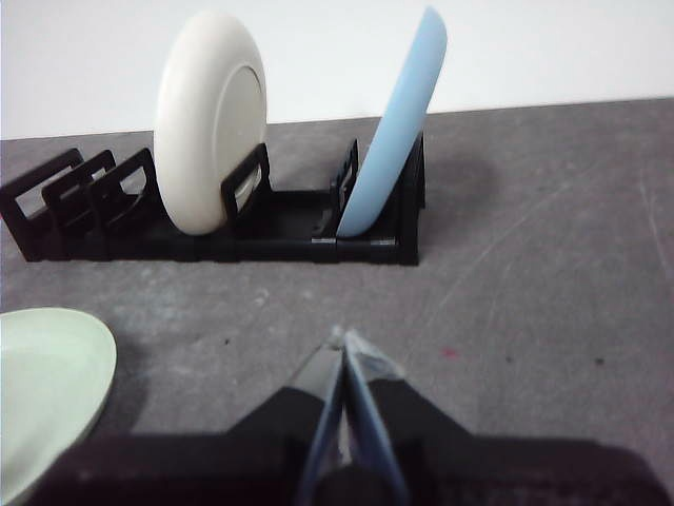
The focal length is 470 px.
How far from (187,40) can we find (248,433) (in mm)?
334

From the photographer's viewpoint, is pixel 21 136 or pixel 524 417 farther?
pixel 21 136

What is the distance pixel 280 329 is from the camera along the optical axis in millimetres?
353

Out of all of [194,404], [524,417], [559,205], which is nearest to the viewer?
[524,417]

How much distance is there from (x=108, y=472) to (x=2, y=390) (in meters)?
0.358

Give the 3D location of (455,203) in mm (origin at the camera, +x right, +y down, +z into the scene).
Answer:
(112, -49, 485)

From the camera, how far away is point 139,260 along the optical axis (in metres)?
0.463

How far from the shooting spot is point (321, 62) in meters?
0.731

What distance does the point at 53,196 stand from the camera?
0.464 m

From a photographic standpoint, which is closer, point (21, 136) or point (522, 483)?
point (522, 483)

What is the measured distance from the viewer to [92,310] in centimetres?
40.4

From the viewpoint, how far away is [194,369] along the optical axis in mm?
330

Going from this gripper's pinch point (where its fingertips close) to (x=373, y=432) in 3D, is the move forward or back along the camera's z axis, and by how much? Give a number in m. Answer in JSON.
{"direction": "back", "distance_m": 0.047}

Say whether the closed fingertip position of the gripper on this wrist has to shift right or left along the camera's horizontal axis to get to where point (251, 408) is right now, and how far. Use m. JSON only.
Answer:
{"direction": "left", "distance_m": 0.058}

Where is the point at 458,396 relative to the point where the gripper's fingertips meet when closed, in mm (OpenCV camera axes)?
(67, 61, 149)

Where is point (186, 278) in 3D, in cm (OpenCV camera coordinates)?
(-14.2, 2.5, 42.6)

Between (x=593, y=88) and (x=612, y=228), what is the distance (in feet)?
1.225

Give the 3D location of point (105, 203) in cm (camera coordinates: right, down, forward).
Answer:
(-23.2, -4.6, 46.2)

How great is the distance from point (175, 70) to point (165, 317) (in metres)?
0.188

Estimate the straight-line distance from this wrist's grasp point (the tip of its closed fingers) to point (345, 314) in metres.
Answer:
0.226

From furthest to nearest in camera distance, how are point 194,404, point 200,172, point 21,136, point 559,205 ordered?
point 21,136, point 559,205, point 200,172, point 194,404

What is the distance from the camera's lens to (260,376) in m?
0.315

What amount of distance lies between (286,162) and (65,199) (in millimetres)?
267

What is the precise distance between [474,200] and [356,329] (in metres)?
0.218

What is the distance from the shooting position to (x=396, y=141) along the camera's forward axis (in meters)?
0.318

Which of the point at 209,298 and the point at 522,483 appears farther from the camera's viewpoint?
the point at 209,298

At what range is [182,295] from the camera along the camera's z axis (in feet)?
1.331
